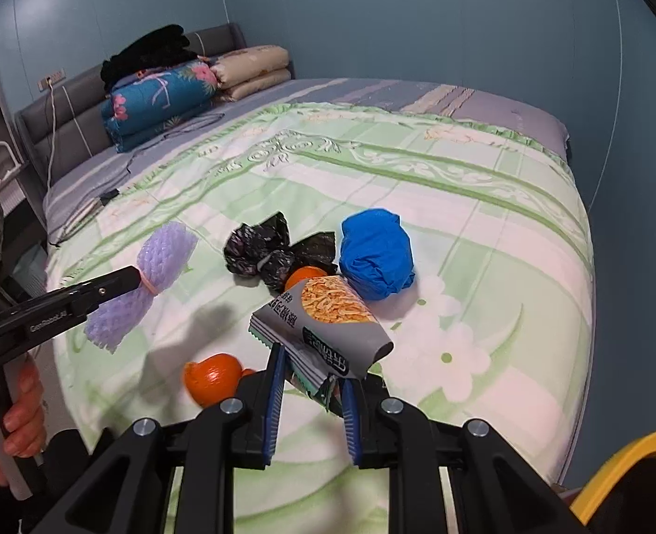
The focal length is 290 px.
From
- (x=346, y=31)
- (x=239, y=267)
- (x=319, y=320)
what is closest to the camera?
(x=319, y=320)

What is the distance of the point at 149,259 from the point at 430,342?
23.8cm

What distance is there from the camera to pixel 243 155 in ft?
1.997

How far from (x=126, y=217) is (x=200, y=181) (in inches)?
7.11

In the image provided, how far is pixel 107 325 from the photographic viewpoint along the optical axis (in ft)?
0.560

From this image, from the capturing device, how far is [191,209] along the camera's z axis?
463mm

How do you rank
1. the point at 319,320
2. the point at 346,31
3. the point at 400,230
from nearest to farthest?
the point at 319,320
the point at 400,230
the point at 346,31

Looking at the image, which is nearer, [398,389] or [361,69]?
[398,389]

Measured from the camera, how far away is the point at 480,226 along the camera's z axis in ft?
1.014

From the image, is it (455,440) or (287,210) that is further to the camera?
(287,210)

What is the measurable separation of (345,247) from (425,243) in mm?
98

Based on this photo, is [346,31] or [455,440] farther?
[346,31]

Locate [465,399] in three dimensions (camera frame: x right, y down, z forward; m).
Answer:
(0.102, 0.094, 0.176)

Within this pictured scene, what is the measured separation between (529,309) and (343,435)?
19.7cm

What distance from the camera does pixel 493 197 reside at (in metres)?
0.345

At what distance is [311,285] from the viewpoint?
12.4cm

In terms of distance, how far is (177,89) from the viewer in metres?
1.116

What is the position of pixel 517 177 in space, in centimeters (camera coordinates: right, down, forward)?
(30.5, -14.5, 37.4)

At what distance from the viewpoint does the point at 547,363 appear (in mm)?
181

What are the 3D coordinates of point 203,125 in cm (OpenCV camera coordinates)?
(-55.3, -65.0, 110.6)

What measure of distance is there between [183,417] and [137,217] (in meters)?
0.453

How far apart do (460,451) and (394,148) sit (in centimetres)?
52.6

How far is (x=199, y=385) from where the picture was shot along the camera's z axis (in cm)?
18.7
